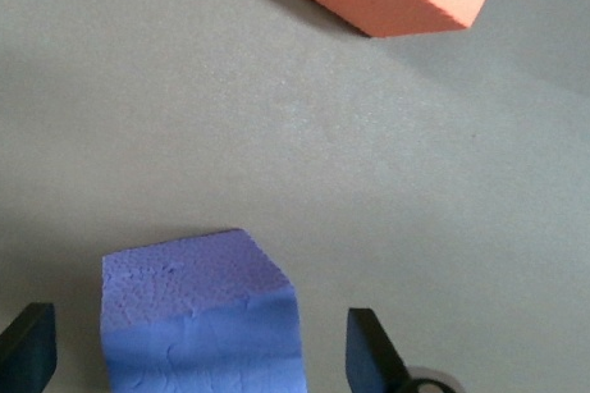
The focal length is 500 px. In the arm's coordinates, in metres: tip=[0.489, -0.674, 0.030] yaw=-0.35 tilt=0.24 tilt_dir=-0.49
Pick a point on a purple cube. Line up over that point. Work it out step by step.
Purple cube: pixel (190, 280)
Where the gripper would land: (201, 332)
Offset right in the image ≈ -0.003 m
Offset up in the image ≈ 0.020 m
Image right, in the arm's axes = (cos(yaw), sin(yaw)) = (cos(-0.35), sin(-0.35)) = (0.939, -0.343)
Image up, in the arm's axes = (-sin(yaw), cos(yaw)) = (0.343, 0.939)
Move = offset right × image right + offset up × image up = -0.003 × (0.939, -0.343) + 0.020 × (0.343, 0.939) = (0.004, 0.020) m
New position = tip + move = (0.489, -0.674) + (0.004, 0.020) = (0.493, -0.654) m
Distance to move = √(0.004² + 0.020²) = 0.02040 m
Already lined up (within 0.02 m)? 0.02040 ≥ 0.02, so no
